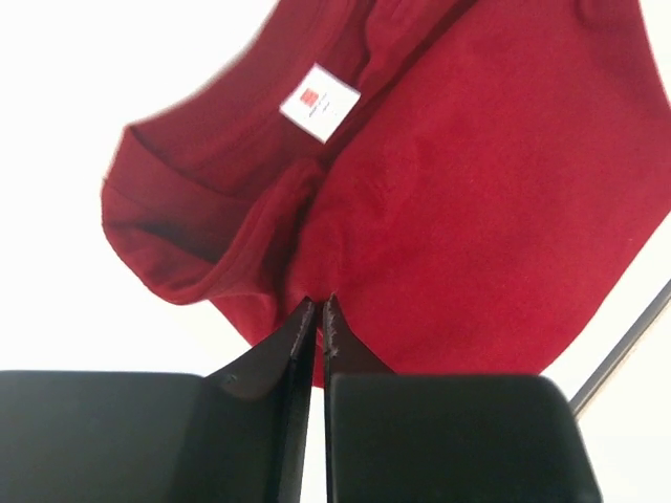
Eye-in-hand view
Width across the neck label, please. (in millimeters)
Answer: about 23 mm
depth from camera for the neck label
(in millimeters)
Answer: about 181 mm
